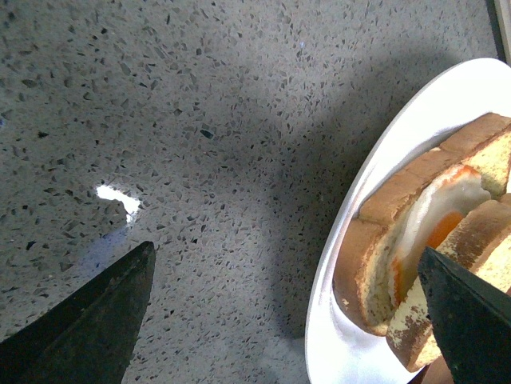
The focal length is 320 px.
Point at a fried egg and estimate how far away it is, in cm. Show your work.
Pixel: (435, 220)
Edge pixels: (387, 275), (476, 171)
Size in the image = √((476 − 387)² + (275 − 171)²) = 137 px
Physical size ≈ 7.8 cm
Distance = focal length × physical size / size in the image = 320 × 7.8 / 137 = 18.2 cm
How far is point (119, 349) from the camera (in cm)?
8.1
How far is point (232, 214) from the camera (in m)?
0.133
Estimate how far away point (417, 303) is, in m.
0.151
